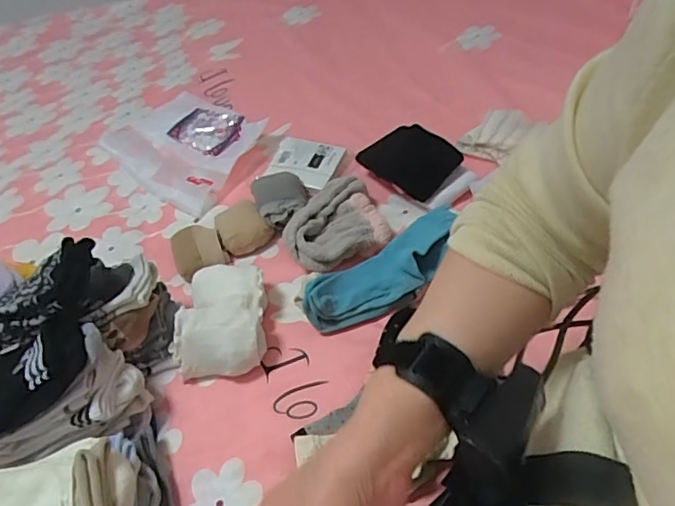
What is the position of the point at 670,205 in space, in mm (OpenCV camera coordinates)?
(123, -18, 195)

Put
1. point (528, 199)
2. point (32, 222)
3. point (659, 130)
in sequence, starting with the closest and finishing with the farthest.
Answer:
point (659, 130), point (528, 199), point (32, 222)

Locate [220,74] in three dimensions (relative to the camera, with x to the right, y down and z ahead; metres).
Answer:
(-0.204, -0.310, 0.925)

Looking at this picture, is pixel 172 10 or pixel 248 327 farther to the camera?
pixel 172 10

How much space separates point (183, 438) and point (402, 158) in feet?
1.43

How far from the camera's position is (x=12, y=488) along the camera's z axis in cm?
43.8

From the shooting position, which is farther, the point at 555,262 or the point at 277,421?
the point at 277,421

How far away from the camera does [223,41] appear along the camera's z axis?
1.01m

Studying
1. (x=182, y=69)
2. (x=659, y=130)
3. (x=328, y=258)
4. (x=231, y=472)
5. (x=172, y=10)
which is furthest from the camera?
(x=172, y=10)

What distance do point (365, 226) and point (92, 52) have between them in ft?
2.28

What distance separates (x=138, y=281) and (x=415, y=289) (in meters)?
0.30

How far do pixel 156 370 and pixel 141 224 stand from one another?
23.3 centimetres

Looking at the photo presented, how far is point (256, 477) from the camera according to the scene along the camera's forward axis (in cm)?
49.9

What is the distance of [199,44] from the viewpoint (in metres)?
1.02

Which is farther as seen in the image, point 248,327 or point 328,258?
point 328,258

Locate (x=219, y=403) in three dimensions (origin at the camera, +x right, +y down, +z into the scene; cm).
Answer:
(-12.3, 15.7, 55.6)

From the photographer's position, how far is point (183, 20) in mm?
1060

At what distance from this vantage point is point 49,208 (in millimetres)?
762

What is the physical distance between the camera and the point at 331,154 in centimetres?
76.4

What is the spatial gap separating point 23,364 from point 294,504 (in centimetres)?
31.2

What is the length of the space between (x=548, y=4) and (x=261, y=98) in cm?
55.2

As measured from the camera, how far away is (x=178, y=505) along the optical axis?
1.600 ft

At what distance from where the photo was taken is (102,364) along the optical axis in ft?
1.67
